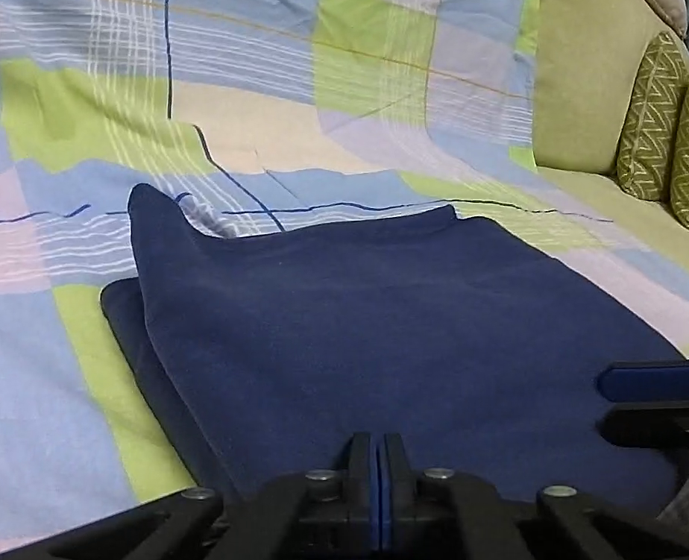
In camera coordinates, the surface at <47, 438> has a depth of 18.5 centimetres.
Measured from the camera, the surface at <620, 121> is 114.5 centimetres away.
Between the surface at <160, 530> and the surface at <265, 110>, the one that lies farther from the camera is the surface at <265, 110>.
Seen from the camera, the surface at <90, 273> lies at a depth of 28.5 centimetres.
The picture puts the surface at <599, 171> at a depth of 119.9 centimetres.
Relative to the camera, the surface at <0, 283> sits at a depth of 25.5 centimetres.
